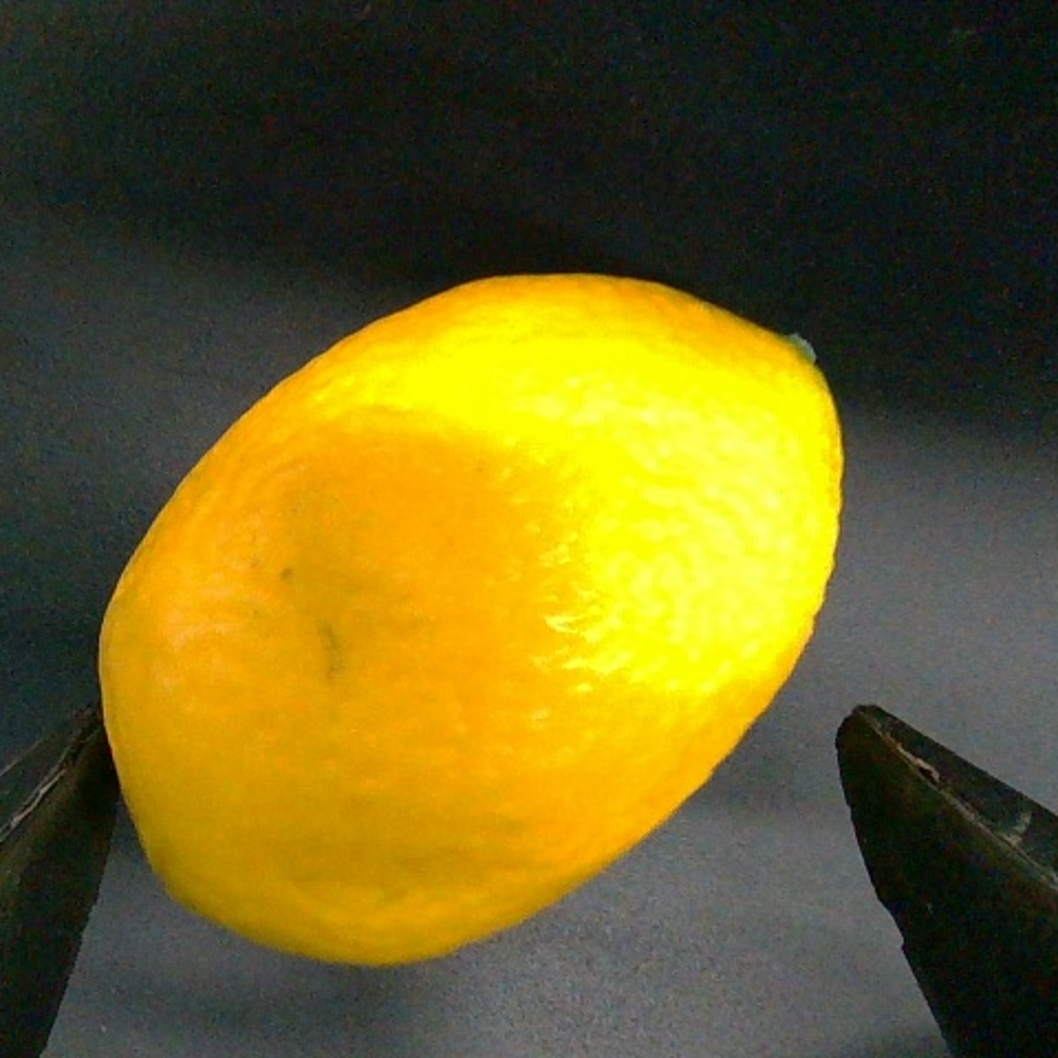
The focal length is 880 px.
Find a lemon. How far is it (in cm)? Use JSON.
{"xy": [468, 620], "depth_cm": 7.1}
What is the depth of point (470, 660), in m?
0.071
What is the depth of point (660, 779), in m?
0.077
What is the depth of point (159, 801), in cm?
8.0
